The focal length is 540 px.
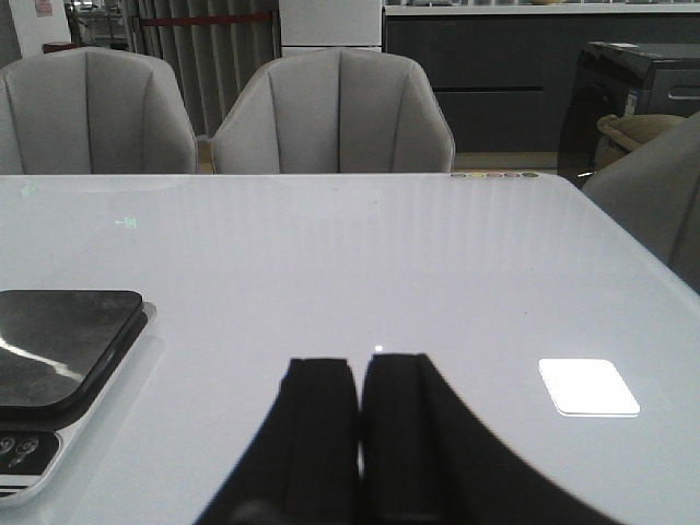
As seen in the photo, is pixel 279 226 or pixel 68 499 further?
pixel 279 226

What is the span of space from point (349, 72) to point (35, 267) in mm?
750

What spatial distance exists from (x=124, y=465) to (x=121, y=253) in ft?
1.075

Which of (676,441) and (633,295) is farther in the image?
(633,295)

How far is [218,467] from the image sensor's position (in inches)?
12.95

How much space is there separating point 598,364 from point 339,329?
8.09 inches

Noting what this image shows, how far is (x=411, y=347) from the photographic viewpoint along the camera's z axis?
0.439 metres

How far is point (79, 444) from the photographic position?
34.2 centimetres

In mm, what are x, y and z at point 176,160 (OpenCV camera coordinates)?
(-333, -175, 1059)

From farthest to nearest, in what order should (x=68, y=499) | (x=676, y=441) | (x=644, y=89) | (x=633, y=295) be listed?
(x=644, y=89) → (x=633, y=295) → (x=676, y=441) → (x=68, y=499)

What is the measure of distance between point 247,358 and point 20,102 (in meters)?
0.966

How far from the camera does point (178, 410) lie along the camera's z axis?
14.68 inches

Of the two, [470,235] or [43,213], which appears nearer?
[470,235]

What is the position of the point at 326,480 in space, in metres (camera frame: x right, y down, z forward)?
(-0.003, 0.031, 0.073)

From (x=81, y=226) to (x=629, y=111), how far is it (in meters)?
1.563

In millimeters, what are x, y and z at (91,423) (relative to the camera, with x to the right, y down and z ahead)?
(-169, 115, 359)

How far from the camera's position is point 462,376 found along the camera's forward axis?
0.405 m

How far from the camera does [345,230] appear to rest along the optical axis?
0.659m

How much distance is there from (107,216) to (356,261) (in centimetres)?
35.2

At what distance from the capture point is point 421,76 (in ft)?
3.550

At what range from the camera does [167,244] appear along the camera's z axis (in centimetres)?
62.8

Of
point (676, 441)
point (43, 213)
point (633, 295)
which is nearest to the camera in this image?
point (676, 441)

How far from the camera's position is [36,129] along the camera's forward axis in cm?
111.3
